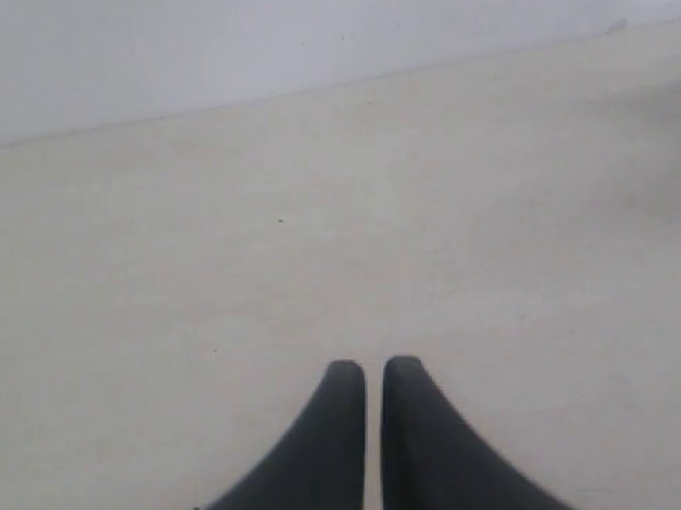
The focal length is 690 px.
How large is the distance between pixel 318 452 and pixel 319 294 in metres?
0.331

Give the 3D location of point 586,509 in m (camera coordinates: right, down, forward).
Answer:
(0.099, 0.103, 0.276)

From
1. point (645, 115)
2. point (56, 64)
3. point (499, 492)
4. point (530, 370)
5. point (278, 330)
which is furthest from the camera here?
point (56, 64)

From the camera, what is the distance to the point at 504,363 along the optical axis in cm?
34.5

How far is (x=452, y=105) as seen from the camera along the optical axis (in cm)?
60.6

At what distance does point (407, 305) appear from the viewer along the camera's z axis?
393 mm

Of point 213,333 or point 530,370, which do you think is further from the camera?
point 213,333

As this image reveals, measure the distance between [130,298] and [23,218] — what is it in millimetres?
170

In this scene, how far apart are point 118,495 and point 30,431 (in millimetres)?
73

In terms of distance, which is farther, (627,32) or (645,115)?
(627,32)

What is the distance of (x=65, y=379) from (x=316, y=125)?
0.321 meters

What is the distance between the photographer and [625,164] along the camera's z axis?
48.2 cm

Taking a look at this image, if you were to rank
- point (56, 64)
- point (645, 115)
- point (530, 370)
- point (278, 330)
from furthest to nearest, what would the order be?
point (56, 64) → point (645, 115) → point (278, 330) → point (530, 370)

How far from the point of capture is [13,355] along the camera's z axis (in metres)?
0.413

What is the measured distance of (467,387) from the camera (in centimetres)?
33.6

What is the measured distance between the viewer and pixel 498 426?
0.315m

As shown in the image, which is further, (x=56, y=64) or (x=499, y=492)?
(x=56, y=64)

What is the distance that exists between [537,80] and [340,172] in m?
0.222

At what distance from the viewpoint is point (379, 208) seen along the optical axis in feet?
1.589

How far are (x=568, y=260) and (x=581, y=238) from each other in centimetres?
2.5

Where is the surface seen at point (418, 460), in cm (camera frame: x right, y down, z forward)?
(0.9, 2.4, 8.2)

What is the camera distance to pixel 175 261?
46.8 centimetres

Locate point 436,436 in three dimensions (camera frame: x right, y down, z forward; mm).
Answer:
(12, 23, 87)
